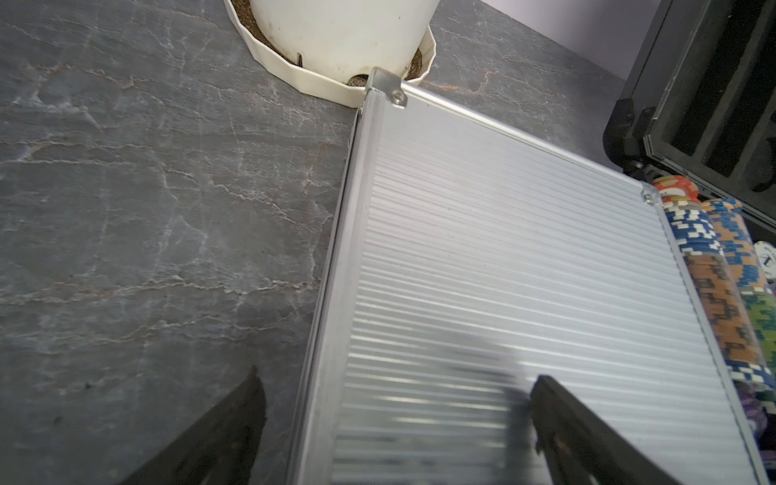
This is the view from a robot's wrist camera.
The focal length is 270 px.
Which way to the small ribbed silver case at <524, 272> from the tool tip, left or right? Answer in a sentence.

For the small ribbed silver case at <524, 272>, it's right.

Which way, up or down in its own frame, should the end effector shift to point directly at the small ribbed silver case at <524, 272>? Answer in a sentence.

In gripper coordinates, the vertical direction toward the small ribbed silver case at <524, 272> is up.

